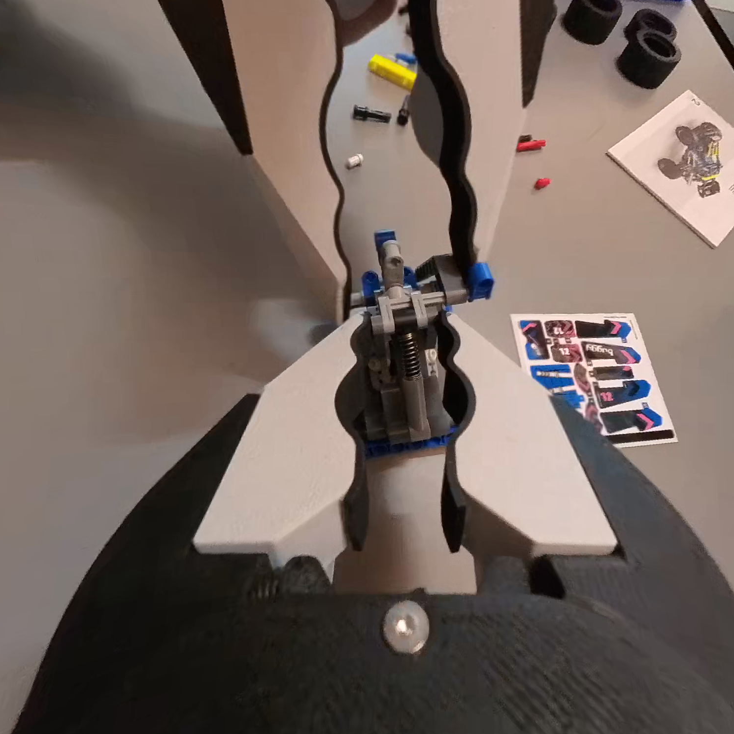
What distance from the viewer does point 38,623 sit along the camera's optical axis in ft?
0.508

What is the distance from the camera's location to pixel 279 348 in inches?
7.77

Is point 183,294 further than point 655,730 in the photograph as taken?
Yes

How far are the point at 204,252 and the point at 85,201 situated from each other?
6.3cm

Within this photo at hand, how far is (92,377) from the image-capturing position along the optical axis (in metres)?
0.184

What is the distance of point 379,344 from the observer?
15.0 centimetres

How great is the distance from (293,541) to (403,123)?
26.9 cm

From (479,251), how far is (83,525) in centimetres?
18.0

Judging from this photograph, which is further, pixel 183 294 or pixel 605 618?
pixel 183 294

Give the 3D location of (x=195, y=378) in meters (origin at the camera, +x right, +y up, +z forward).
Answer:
(-0.076, -0.004, 0.188)

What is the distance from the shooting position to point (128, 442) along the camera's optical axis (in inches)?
6.96

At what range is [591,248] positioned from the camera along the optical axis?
24.3 centimetres

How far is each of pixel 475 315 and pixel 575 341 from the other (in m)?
0.062

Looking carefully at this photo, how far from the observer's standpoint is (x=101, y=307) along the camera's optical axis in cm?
19.4

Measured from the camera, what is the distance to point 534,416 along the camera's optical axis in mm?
85

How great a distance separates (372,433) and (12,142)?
0.774 feet

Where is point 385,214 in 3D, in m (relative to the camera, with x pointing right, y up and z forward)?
(0.013, 0.092, 0.231)

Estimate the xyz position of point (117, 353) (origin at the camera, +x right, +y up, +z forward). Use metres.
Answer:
(-0.109, 0.007, 0.188)

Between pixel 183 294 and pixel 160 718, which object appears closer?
pixel 160 718

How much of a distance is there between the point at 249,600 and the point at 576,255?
0.847 feet

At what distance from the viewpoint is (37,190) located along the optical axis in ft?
0.685
